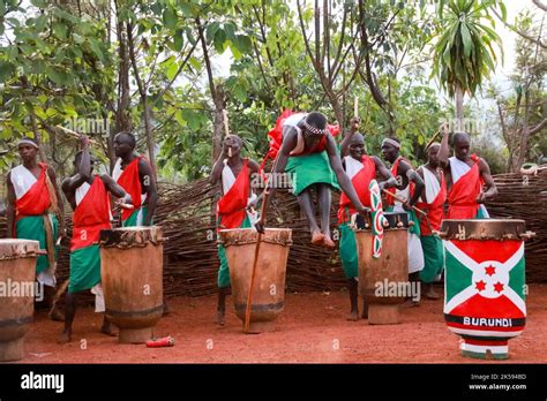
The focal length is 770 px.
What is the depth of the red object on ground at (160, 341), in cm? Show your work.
Edge pixels: (145, 343), (174, 340)
Real size ≈ 23.3 cm
Apparent size = √((174 − 145)² + (343 − 340)²) = 29 px
Depth = focal length × real size ÷ apparent size = 770 × 23.3 ÷ 29 = 618.7 cm
